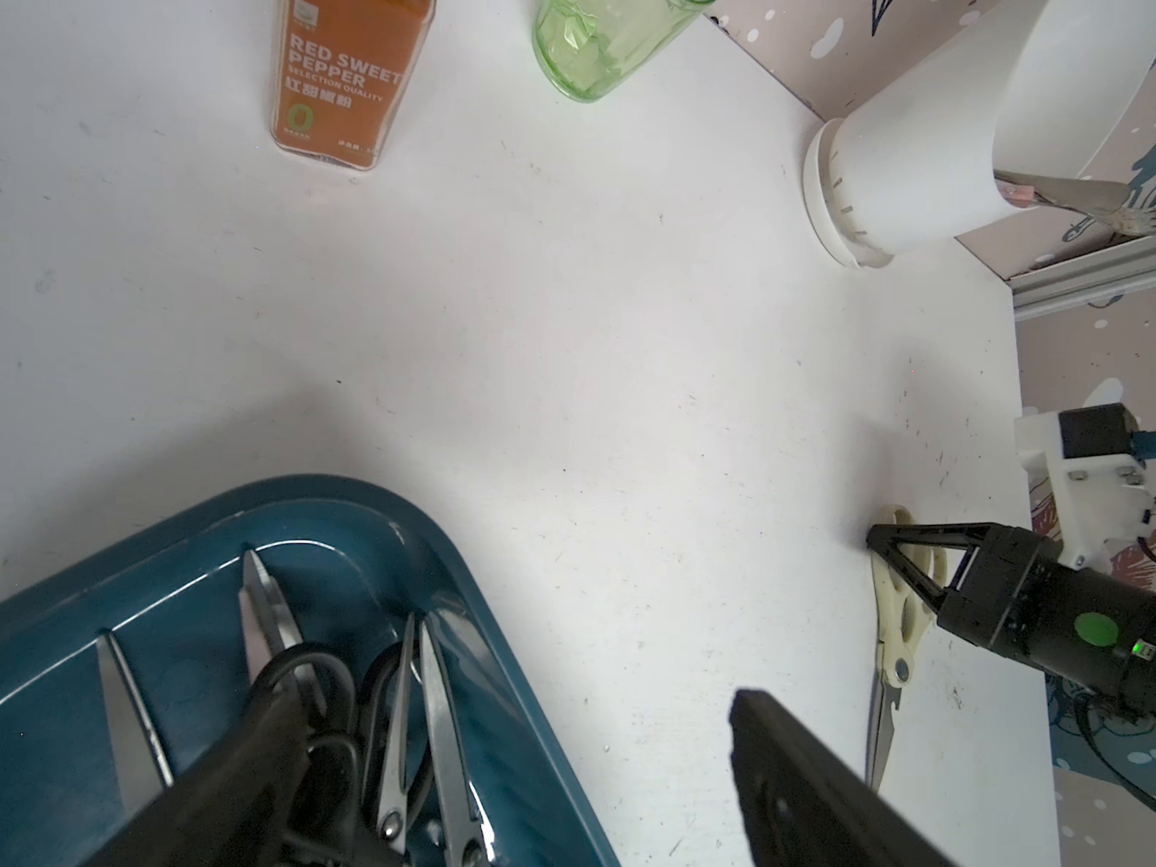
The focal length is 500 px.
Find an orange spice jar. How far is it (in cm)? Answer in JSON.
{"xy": [348, 47], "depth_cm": 15.7}
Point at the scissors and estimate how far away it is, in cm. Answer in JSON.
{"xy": [906, 616], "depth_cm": 37.4}
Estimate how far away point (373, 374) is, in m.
0.211
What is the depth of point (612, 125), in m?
0.303
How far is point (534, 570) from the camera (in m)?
0.236
